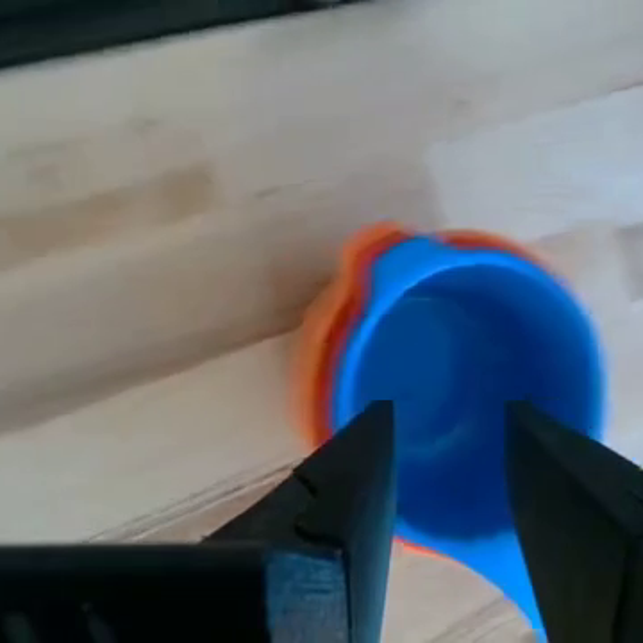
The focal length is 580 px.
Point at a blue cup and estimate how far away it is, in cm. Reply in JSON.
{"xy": [470, 340], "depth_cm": 18.6}
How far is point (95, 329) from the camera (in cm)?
16.8
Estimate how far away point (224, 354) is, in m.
0.182
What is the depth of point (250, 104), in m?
0.180
